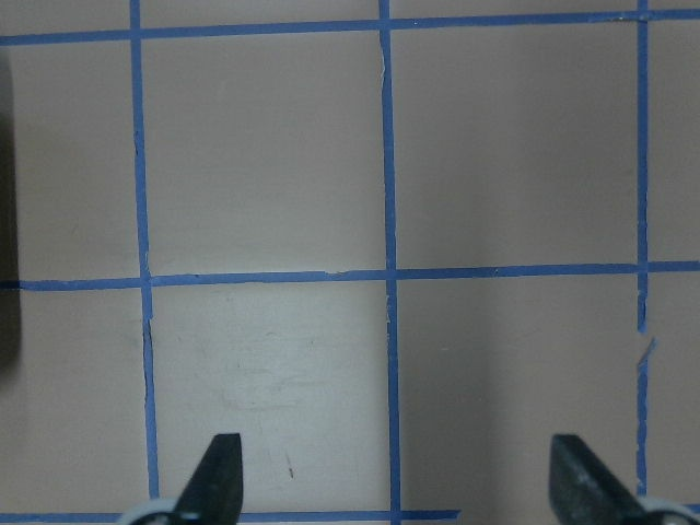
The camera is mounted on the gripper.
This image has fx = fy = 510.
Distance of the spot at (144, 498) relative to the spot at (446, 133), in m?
Roughly 0.465 metres

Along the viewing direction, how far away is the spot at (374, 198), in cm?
Roughly 48.6 centimetres

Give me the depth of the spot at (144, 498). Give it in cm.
Roughly 50.3 centimetres

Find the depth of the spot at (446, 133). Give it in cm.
Roughly 48.2 centimetres

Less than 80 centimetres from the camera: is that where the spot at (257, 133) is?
Yes

